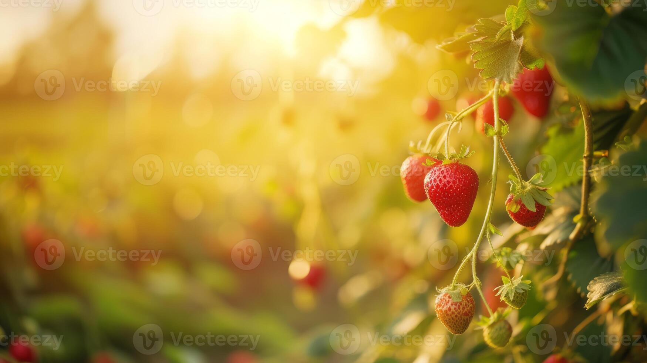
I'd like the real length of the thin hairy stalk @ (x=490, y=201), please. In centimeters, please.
11.3
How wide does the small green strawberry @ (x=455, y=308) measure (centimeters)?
2.3
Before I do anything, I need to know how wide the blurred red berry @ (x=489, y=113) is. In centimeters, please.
2.9
